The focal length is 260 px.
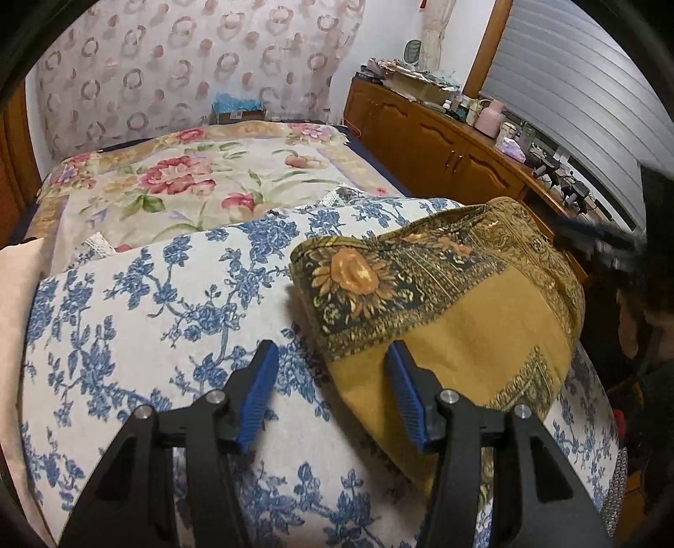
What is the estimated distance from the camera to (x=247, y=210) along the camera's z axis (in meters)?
0.631

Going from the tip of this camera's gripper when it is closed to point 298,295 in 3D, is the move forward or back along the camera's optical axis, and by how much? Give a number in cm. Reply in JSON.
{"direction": "forward", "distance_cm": 4.7}

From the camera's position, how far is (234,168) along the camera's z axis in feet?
2.511

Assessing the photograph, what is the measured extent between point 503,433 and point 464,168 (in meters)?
1.349

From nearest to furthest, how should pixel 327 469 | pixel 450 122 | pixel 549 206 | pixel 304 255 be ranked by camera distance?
pixel 327 469 → pixel 304 255 → pixel 549 206 → pixel 450 122

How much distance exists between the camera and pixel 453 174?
1175 millimetres

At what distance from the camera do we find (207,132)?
88.4 centimetres

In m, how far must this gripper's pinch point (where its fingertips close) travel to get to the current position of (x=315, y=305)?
0.027

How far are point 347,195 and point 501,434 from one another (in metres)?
0.729

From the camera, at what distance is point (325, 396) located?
0.453 feet

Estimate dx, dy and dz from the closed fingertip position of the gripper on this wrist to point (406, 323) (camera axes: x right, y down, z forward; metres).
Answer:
(0.039, -0.012, 0.005)

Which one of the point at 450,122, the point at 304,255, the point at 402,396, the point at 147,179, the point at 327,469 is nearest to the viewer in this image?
the point at 402,396

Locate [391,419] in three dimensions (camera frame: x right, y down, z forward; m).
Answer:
(0.027, 0.065, 0.107)

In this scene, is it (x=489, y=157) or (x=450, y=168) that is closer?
(x=489, y=157)

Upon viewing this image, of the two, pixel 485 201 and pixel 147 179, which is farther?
pixel 485 201

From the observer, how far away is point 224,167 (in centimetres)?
76.0

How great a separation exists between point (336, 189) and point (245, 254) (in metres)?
0.652

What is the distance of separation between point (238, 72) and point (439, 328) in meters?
1.865

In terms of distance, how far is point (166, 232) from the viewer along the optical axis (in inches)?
20.62

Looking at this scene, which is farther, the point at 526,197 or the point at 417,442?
the point at 526,197

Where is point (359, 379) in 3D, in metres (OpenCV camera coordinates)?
(0.013, 0.049, 0.121)

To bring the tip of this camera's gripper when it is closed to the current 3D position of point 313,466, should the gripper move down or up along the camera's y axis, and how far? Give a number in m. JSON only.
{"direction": "down", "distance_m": 0.063}

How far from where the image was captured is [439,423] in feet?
0.223

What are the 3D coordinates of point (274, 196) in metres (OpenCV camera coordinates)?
(-0.170, -0.239, 0.696)

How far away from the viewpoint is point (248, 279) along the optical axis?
0.579ft

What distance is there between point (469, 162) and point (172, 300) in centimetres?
134.3

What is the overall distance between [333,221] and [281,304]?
10.3 cm
